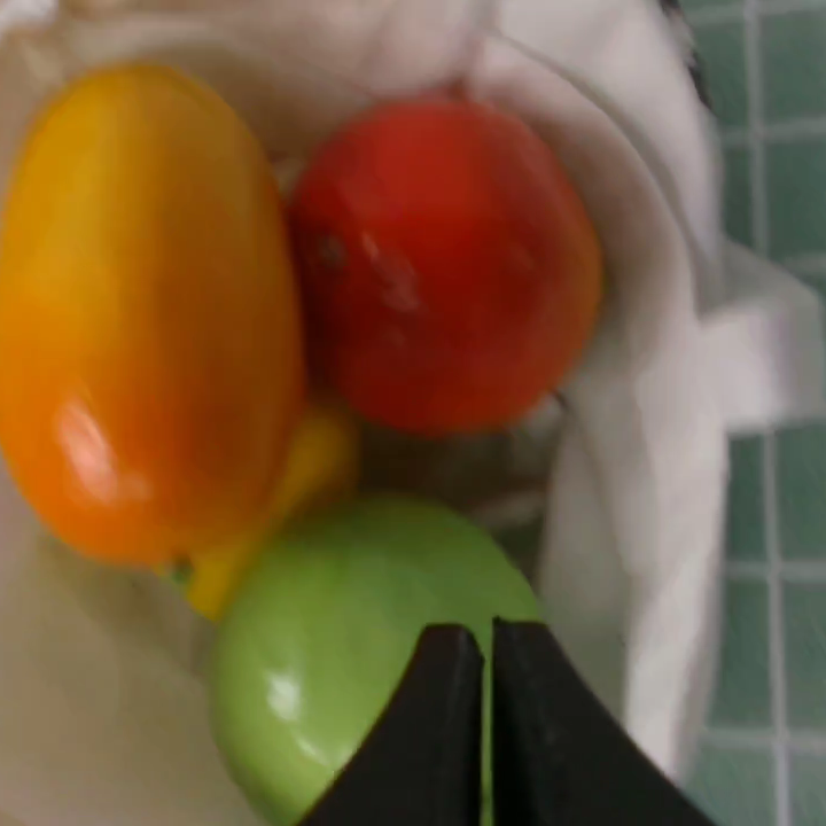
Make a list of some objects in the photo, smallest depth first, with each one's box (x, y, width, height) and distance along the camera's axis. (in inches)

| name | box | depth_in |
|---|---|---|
| green apple | [211, 497, 328, 329] | 8.4 |
| red apple | [289, 98, 314, 337] | 8.7 |
| yellow banana | [186, 403, 174, 218] | 9.7 |

